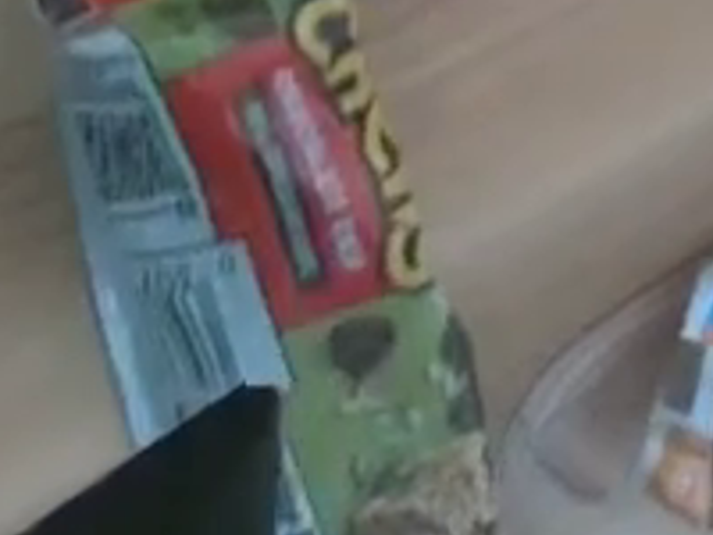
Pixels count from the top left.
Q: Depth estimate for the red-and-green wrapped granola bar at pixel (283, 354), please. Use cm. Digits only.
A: 12
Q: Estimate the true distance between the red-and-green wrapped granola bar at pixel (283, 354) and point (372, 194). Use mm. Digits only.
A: 19
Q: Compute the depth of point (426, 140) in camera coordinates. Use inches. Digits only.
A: 6
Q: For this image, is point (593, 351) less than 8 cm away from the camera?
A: no
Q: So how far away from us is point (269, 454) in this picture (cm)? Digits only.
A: 10
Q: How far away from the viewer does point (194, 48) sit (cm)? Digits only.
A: 11
